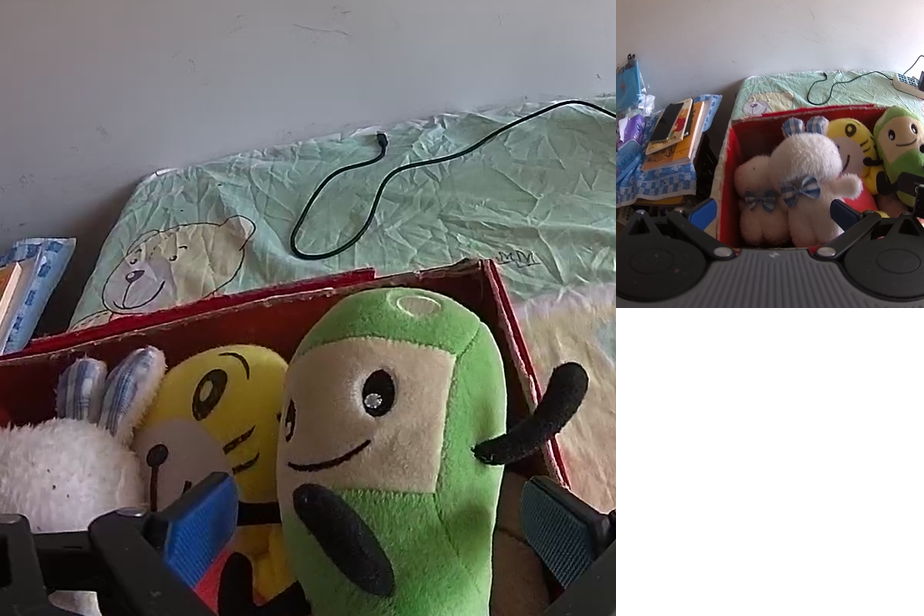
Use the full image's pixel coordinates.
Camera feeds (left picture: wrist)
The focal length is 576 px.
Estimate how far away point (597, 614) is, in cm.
6.2
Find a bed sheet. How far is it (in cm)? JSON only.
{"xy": [614, 243], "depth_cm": 42.1}
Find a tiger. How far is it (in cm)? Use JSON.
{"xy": [221, 397], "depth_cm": 20.9}
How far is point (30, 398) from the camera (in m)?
0.277
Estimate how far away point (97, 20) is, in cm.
48.3
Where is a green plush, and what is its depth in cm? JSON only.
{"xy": [406, 428], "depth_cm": 15.3}
